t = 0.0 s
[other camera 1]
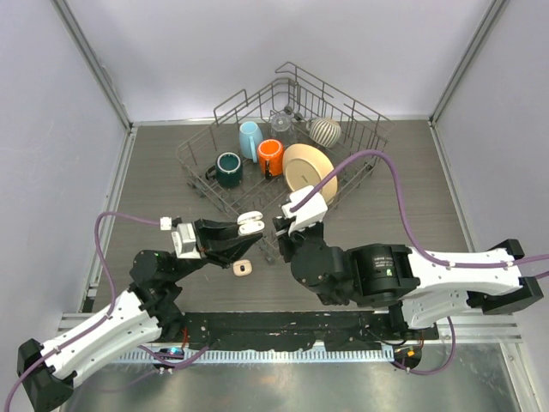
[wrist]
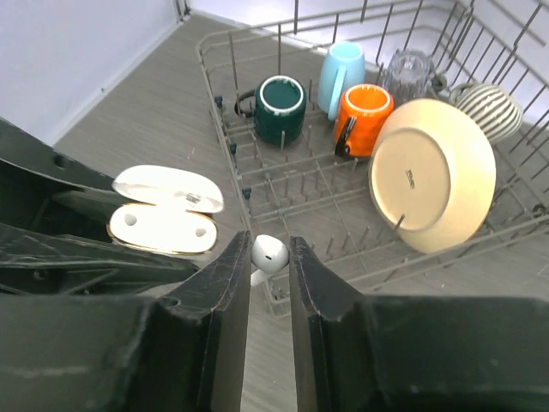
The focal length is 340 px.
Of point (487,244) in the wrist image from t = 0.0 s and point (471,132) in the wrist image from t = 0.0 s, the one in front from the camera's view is point (471,132) in the wrist image from t = 0.0 s.
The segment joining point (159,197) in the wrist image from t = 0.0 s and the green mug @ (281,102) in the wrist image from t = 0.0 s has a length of 396mm.
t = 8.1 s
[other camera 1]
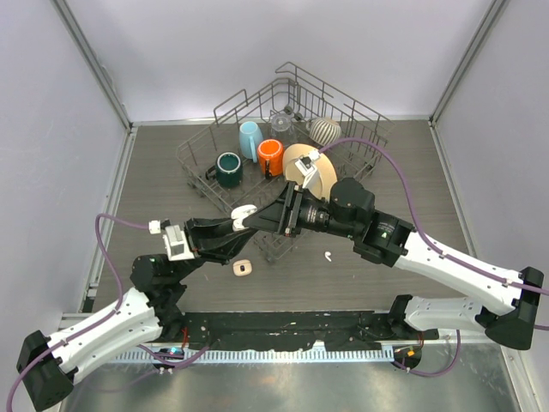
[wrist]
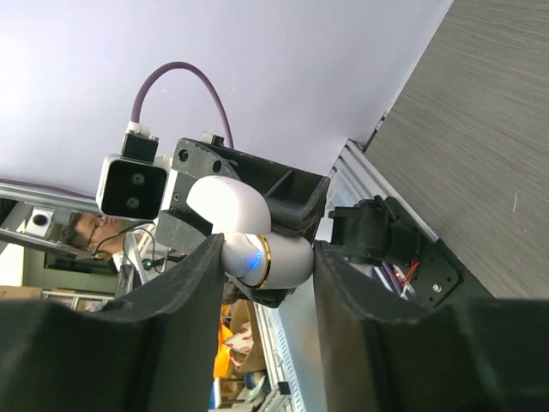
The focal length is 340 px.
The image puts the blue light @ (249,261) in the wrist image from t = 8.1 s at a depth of 119mm.
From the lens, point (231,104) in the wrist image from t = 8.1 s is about 653mm away.
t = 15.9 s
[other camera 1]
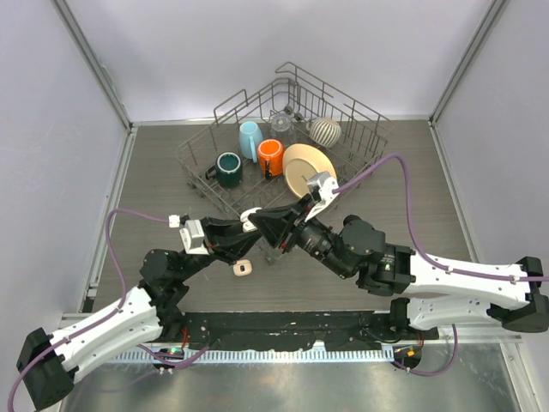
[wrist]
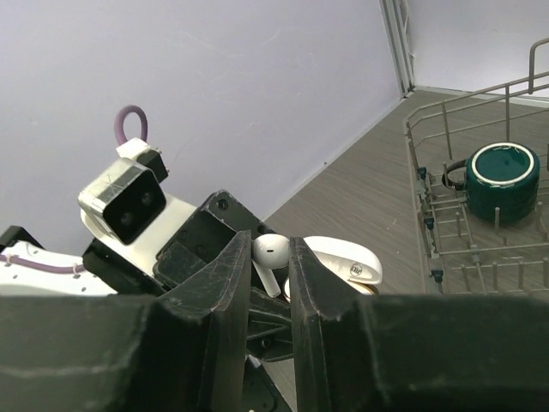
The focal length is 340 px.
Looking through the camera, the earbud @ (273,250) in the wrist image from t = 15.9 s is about 146mm away.
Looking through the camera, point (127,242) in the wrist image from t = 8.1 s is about 700mm away.
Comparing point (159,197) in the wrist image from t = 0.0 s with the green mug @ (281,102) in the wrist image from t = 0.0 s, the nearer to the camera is point (159,197) in the wrist image from t = 0.0 s.
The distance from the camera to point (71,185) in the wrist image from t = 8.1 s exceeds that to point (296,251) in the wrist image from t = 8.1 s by 566mm.
